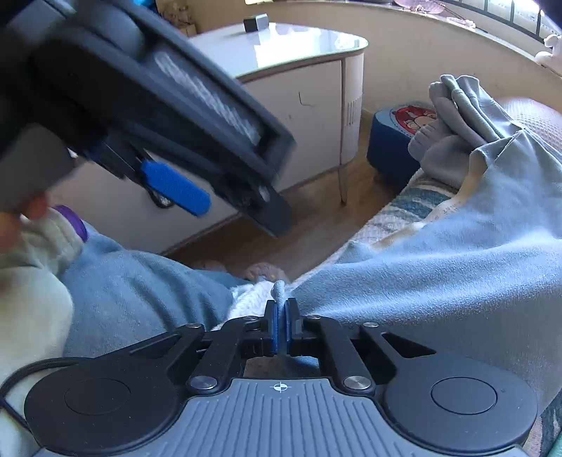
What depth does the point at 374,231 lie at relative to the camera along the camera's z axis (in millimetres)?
212

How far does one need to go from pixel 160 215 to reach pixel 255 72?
0.26 metres

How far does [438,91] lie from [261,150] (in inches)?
10.74

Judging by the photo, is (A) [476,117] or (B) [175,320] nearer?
(B) [175,320]

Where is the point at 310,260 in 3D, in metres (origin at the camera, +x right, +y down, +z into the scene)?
(0.068, 0.042, 0.625)

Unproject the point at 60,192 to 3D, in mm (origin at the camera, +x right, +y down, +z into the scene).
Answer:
(-296, -68, 251)

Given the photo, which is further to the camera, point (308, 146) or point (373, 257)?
point (308, 146)

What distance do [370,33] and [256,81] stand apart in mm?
651

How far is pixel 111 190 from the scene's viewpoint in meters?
0.30

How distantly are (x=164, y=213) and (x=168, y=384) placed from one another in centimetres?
37.3

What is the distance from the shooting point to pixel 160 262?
17.1 cm

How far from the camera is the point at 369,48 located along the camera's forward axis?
0.67m

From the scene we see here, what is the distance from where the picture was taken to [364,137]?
2.891 feet

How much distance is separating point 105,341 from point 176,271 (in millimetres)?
79

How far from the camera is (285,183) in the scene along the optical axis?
477mm

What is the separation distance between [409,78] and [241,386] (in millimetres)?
897

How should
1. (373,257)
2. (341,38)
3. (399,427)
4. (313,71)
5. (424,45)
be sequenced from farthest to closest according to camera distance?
1. (424,45)
2. (341,38)
3. (313,71)
4. (373,257)
5. (399,427)

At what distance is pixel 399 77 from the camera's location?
2.171ft

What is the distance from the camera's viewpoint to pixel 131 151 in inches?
4.77

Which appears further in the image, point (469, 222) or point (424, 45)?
point (424, 45)

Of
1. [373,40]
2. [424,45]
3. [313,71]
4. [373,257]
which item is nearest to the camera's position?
[373,257]

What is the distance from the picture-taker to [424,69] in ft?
1.86

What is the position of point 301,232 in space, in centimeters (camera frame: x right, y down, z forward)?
(5.0, -2.8, 67.7)
